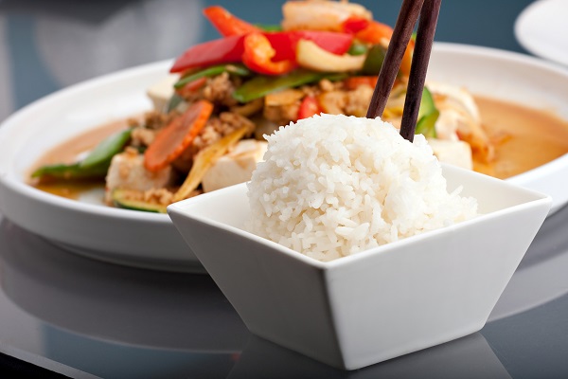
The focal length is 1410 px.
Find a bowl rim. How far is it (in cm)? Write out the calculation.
Location: (369, 252)
Edge pixels: (168, 212), (551, 201)
Size in the image = sqrt((551 - 168)**2 + (212 - 201)**2) = 383 px
Actual size ~ 13.8 cm
Depth = focal length * actual size / size in the image = 1410 * 13.8 / 383 = 50.8 cm
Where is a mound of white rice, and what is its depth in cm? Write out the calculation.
Location: (348, 187)
Edge pixels: (248, 187), (475, 200)
Size in the image = sqrt((475 - 248)**2 + (200 - 187)**2) = 227 px
Actual size ~ 8.2 cm
Depth = focal length * actual size / size in the image = 1410 * 8.2 / 227 = 50.9 cm
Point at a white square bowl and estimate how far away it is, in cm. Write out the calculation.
Location: (366, 279)
Edge pixels: (219, 282), (517, 265)
Size in the image = sqrt((517 - 219)**2 + (282 - 265)**2) = 298 px
Actual size ~ 10.8 cm
Depth = focal length * actual size / size in the image = 1410 * 10.8 / 298 = 51.1 cm
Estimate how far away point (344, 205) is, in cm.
50.6
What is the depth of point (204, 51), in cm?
73.1
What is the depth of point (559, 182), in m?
0.625
